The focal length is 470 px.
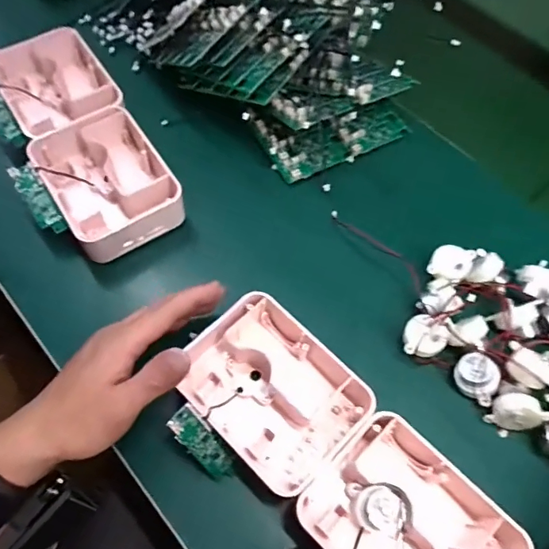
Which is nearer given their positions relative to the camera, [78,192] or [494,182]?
[78,192]

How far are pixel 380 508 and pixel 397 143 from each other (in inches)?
13.90

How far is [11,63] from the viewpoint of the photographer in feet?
1.558

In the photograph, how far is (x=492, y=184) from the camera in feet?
1.731

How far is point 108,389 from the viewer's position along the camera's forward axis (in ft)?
0.931

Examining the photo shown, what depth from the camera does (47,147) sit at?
0.423m

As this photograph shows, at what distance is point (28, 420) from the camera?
290mm

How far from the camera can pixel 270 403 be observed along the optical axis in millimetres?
359

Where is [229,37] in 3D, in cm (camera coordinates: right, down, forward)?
(-4.3, -21.9, 45.4)

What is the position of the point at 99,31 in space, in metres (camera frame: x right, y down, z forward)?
(-0.200, -0.275, 0.548)

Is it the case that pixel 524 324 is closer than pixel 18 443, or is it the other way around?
pixel 18 443

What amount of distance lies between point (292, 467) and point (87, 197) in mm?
296

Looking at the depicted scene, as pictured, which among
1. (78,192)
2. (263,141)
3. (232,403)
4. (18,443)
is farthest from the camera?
(263,141)

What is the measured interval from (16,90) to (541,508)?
589 millimetres

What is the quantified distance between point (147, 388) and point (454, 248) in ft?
0.933

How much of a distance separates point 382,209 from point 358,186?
0.043 m

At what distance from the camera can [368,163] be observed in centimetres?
49.1

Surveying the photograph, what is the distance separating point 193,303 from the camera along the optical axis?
0.339m

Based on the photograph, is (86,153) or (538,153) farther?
(538,153)

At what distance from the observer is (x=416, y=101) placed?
0.534m

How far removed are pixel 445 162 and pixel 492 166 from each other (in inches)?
2.00

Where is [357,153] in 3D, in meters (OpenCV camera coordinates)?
(0.081, -0.118, 0.479)

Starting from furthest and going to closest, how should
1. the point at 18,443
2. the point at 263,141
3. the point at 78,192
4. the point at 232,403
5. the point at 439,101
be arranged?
the point at 439,101, the point at 263,141, the point at 78,192, the point at 232,403, the point at 18,443
